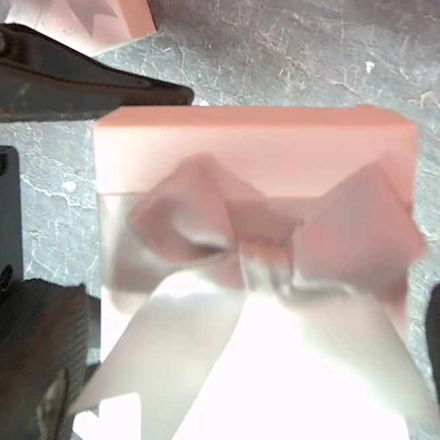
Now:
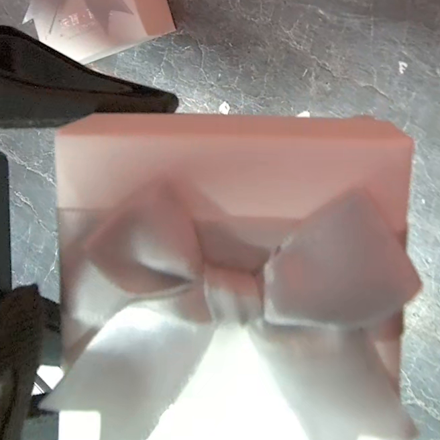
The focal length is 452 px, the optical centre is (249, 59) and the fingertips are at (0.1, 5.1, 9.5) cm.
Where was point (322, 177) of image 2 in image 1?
[338, 158]
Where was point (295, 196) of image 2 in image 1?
[315, 175]
